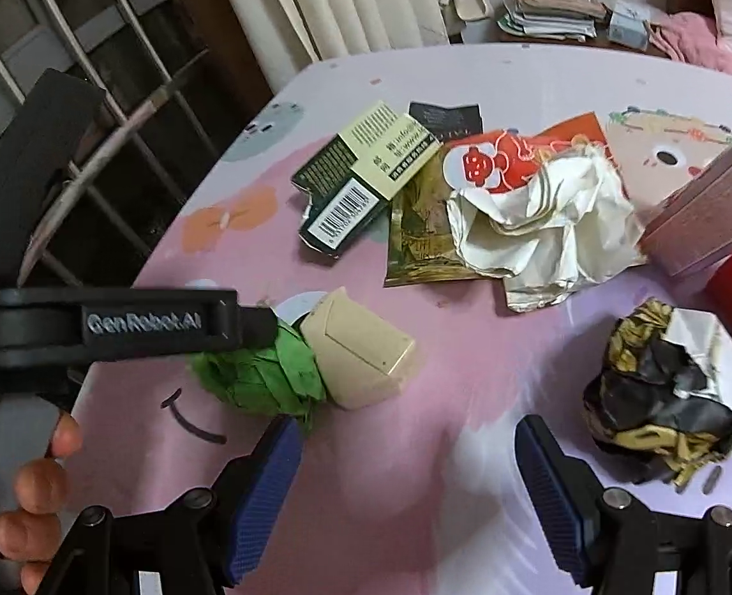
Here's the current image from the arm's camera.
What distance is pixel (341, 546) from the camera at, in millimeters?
178

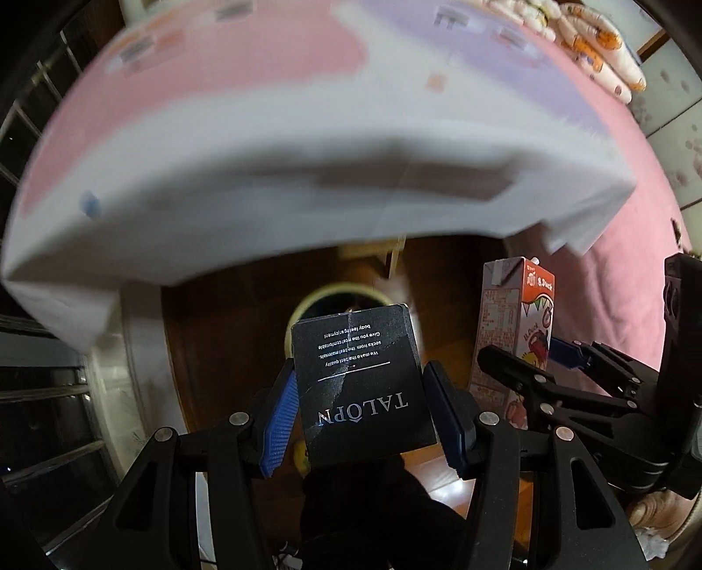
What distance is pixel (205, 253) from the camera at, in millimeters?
230

